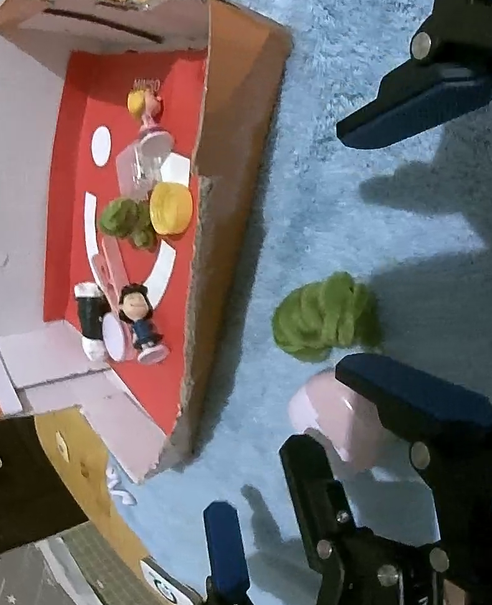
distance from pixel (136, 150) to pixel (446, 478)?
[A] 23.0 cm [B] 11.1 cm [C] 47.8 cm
A
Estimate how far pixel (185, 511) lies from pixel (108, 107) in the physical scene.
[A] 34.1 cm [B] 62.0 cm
A
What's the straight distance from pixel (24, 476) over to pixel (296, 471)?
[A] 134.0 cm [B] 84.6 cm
A
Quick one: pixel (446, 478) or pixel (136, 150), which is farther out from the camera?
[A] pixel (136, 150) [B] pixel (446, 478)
A
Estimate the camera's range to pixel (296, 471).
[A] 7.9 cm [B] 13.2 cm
B
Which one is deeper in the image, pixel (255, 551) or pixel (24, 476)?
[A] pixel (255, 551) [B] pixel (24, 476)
B
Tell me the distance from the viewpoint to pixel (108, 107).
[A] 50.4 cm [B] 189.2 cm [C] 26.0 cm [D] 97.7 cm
C
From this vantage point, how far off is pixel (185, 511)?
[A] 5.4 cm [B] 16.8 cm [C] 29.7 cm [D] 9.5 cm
C
